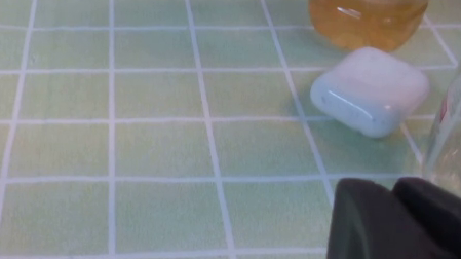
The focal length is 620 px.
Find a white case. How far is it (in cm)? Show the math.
Pixel: (370, 90)
Opposite edges: (332, 69), (410, 113)
Size in the image = √((410 − 332)² + (113 − 69)²) = 90 px
Actual size ≈ 4.2 cm
Distance = focal length × actual size / size in the image = 620 × 4.2 / 90 = 28.9 cm
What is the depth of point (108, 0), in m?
0.390
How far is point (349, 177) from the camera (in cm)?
28.4
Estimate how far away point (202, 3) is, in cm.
39.0
